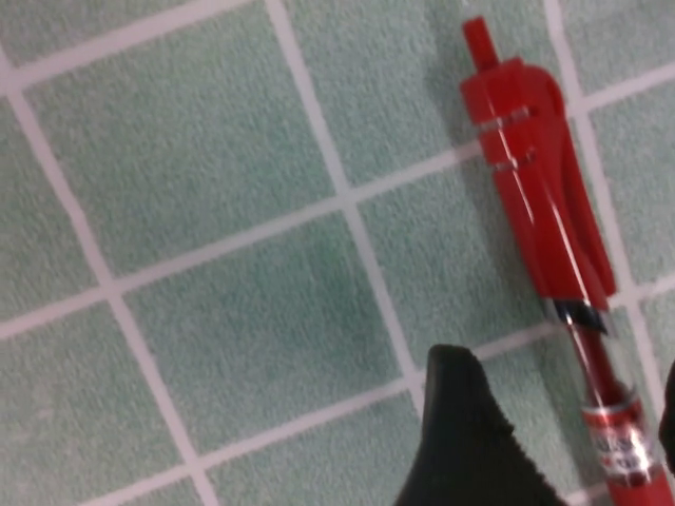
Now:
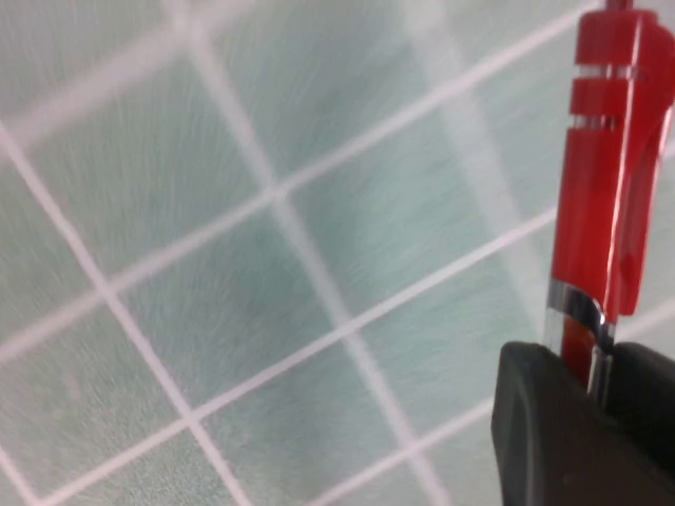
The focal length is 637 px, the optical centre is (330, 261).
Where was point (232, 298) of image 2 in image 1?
[276, 320]
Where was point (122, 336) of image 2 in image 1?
[122, 349]
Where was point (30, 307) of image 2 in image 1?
[2, 293]
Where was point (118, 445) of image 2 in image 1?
[95, 486]
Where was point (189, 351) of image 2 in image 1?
[207, 379]
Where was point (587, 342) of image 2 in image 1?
moved
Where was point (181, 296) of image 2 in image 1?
[210, 308]
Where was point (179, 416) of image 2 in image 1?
[181, 460]
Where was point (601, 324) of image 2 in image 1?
moved
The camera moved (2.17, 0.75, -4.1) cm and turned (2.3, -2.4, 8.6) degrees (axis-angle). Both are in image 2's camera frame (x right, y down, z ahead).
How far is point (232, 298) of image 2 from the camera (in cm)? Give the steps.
Same point in image 1: (276, 320)
Lens distortion: small
With the camera's turn undone = (276, 320) rotated by (-2.3, 2.4, -8.6) degrees = (314, 351)
Disparity in x = 314 - 232 = 82 px
Pixels from centre = 314 - 330 = -16 px
Depth = (focal length · move right - pixels from centre · move ahead) / disparity = (637 · 2.17 - (-16) · (-4.1)) / 82 = (1382.29 - 65.6) / 82 = 1316.69 / 82 = 16.1 cm
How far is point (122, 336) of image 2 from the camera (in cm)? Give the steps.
Same point in image 1: (122, 349)
Lens distortion: small
With the camera's turn undone = (122, 349) rotated by (-2.3, 2.4, -8.6) degrees = (167, 402)
Disparity in y = 402 - 336 = 66 px
Pixels from centre = 402 - 261 = 141 px
Depth = (focal length · move down - pixels from centre · move ahead) / disparity = (637 · 0.75 - 141 · (-4.1)) / 66 = (477.75 - (-578.1)) / 66 = 1055.85 / 66 = 16.0 cm
